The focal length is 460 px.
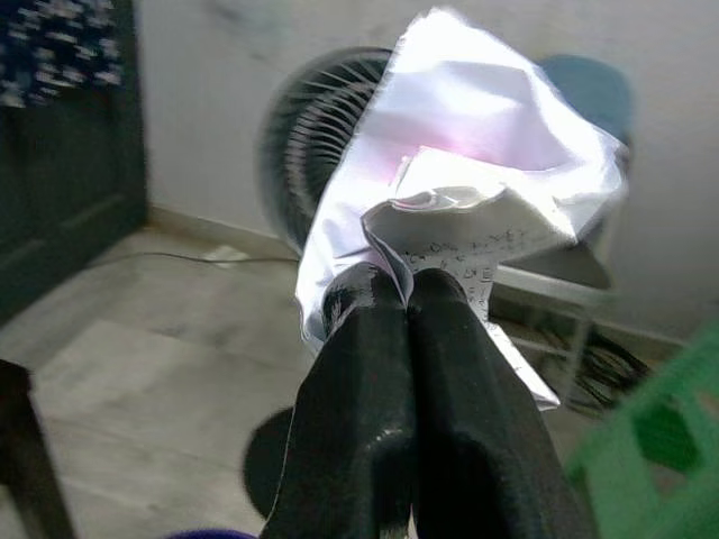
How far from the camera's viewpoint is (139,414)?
0.922m

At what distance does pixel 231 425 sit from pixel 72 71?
32.37 inches

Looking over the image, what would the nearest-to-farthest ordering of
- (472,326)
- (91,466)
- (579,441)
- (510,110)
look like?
1. (472,326)
2. (510,110)
3. (91,466)
4. (579,441)

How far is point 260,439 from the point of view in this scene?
2.990 ft

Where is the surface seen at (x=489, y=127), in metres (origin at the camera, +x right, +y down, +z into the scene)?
(0.029, -0.030, 0.100)

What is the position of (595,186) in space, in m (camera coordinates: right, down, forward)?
(0.050, -0.016, 0.095)

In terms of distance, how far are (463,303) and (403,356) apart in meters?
0.017

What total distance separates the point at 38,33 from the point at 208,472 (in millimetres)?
881

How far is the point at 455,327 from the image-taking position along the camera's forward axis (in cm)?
6.9

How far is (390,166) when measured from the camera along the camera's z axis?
112mm

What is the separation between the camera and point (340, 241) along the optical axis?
0.110 meters

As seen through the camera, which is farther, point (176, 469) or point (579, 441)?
point (579, 441)

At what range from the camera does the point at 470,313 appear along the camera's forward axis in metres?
0.073

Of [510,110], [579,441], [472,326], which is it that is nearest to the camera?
[472,326]

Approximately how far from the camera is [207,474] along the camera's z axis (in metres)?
0.863

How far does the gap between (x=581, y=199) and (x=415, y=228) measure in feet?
0.117

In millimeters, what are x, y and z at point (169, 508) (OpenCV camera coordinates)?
(-338, 434, 819)

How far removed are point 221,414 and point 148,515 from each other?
8.34 inches

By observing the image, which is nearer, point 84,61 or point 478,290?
point 478,290

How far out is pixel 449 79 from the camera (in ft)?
0.331

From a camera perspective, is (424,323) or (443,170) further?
(443,170)

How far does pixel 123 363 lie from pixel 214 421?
10.02 inches

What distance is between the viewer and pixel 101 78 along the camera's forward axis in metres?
1.025
